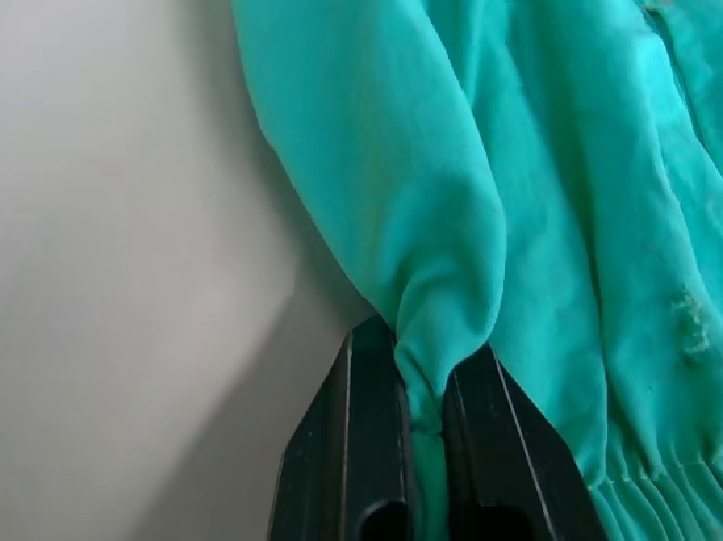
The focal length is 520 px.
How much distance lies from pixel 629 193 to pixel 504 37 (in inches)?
1.82

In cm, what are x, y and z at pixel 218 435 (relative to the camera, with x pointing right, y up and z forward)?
(-2.2, -2.6, 8.1)

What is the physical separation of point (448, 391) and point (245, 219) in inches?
1.89

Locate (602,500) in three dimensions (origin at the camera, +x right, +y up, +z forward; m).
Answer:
(0.043, -0.041, 0.090)

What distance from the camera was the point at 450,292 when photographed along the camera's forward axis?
0.246 ft

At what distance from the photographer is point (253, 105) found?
3.65 inches

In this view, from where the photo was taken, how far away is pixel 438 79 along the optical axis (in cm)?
8.3

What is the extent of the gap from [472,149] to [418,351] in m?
0.033

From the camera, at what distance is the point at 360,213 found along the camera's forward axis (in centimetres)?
8.3

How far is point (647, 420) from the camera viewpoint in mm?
98

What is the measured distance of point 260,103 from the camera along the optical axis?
9.0 cm

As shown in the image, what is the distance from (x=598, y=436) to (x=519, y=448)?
0.040 metres

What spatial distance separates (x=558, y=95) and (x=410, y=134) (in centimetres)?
5.9

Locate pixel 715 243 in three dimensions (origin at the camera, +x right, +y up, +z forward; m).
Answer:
(0.092, 0.007, 0.130)

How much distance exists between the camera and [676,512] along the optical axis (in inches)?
3.57

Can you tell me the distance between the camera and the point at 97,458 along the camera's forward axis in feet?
0.241

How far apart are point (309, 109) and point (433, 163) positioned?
24 millimetres

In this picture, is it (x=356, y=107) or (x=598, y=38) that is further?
(x=598, y=38)

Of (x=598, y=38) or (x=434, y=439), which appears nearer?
(x=434, y=439)

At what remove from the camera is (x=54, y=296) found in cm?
7.7

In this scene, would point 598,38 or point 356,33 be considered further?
point 598,38
